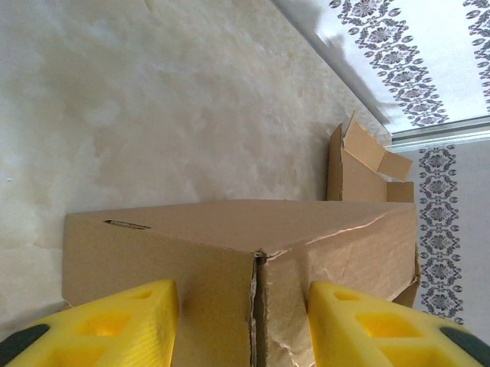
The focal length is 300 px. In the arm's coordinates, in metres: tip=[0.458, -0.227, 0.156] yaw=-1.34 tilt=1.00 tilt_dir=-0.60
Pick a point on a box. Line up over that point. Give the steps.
Box: at (243, 259)
Where the gripper would land: (242, 295)
Error right in the image ≈ -0.012 m
Error up in the image ≈ 0.012 m
Image right, in the arm's axes = (cos(yaw), sin(yaw)) = (cos(-1.34), sin(-1.34)) = (0.229, -0.973)
Image up, in the arm's axes = (-sin(yaw), cos(yaw)) = (0.973, 0.229)
Move = error right × image right + error up × image up = -0.012 × (0.229, -0.973) + 0.012 × (0.973, 0.229) = (0.009, 0.014) m
New position = tip + move = (0.458, -0.227) + (0.009, 0.014) = (0.467, -0.213) m
Length of the move = √(0.009² + 0.014²) = 0.017 m
Lined up already (within 0.02 m)? 0.017 < 0.02, so yes
